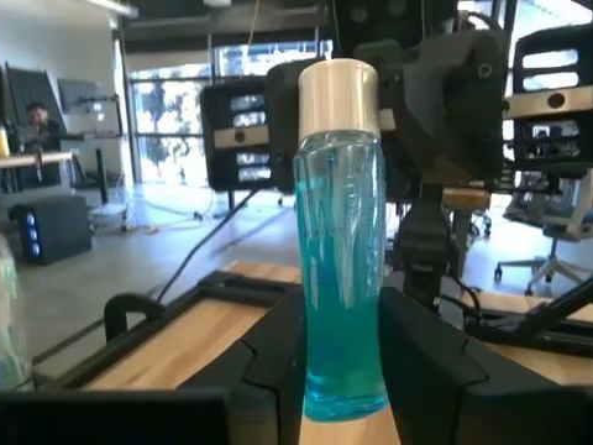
Query: The direction from the white cap located at (337,82) to the blue bottle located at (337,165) in the image: down or up? Answer in JSON.
Result: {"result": "down"}
Query: Would the gripper, opening to 0.4 in, be too small for the blue bottle? Answer in JSON.
Result: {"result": true}
Query: The white cap located at (337,82) narrower than 0.4 in? Answer in JSON.
Result: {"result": false}
